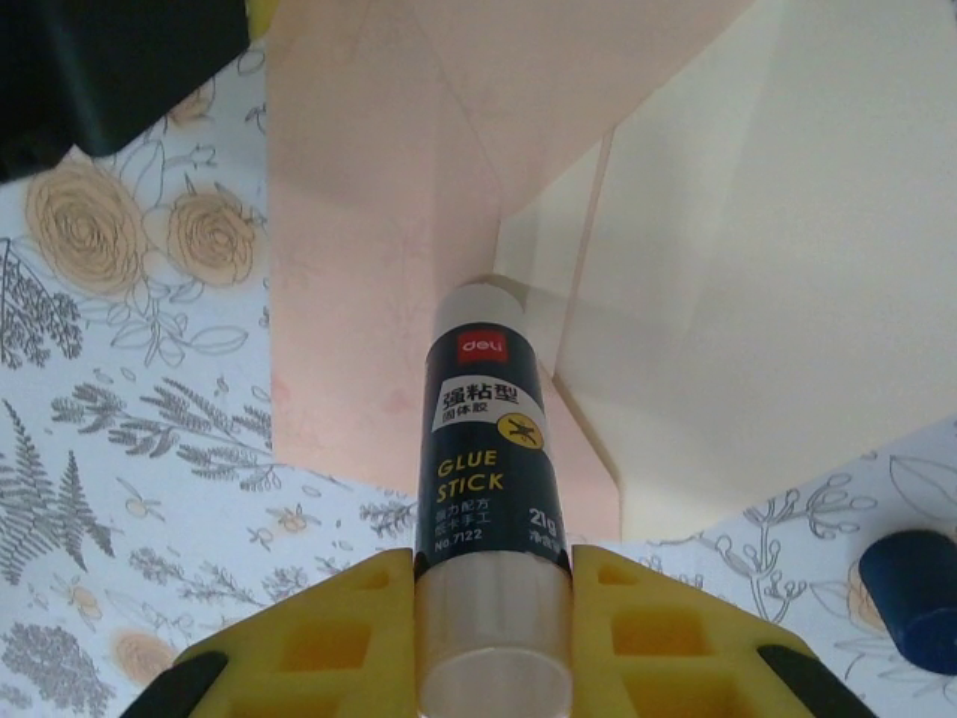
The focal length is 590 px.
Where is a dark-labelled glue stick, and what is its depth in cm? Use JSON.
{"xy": [494, 575], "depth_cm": 7.6}
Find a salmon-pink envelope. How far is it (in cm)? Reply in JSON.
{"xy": [423, 115], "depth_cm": 13.6}
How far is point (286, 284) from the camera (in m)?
0.163
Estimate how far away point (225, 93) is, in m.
0.145
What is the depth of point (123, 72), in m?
0.094
